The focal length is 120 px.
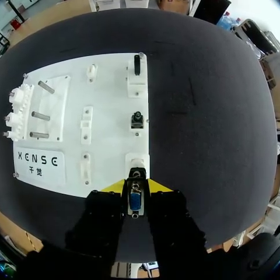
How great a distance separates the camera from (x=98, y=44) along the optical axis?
19.0cm

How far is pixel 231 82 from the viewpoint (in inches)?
8.05

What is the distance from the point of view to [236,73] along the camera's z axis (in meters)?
0.207

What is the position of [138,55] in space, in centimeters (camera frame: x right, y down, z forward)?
(-0.2, -10.6, 12.9)

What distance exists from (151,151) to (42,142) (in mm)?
193

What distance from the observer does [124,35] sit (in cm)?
19.3

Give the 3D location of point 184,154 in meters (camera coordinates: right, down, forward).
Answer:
(0.073, 0.025, 0.193)

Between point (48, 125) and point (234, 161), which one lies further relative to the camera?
point (234, 161)

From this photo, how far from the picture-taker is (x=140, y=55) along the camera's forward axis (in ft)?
0.588

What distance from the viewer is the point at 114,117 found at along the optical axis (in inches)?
7.10

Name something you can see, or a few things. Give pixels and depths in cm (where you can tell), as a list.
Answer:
- white socket block [137,163]
- multi-pin plug [135,201]: 9.2 cm

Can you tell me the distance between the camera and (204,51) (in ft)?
0.665

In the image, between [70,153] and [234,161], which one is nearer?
[70,153]

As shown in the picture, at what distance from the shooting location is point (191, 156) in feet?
0.636

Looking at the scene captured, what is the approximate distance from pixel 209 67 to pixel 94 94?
0.781 feet

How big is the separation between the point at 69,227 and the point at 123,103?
0.265 meters

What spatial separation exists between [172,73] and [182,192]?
213mm

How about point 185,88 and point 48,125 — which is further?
point 185,88
